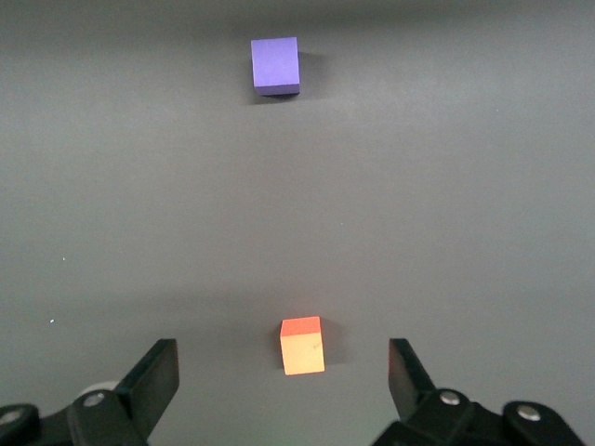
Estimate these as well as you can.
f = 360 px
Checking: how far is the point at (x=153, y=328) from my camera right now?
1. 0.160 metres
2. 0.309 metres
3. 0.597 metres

3.

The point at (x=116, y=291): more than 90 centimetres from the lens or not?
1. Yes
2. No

2.

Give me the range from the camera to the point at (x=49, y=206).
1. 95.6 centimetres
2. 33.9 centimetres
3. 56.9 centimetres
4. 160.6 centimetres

3.

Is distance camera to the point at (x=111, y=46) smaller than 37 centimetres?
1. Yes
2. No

2.

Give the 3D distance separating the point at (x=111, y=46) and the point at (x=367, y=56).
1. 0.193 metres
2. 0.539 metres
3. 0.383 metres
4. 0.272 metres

3.

